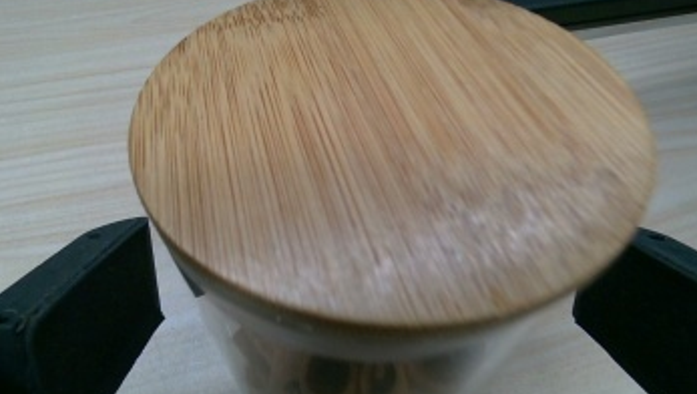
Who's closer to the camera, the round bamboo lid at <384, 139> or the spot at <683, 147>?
The closer one is the round bamboo lid at <384, 139>.
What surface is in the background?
A pale wood-grain tabletop
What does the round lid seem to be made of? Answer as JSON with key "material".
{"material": "bamboo"}
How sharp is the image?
The image is somewhat soft and grainy, with blur toward the bottom.
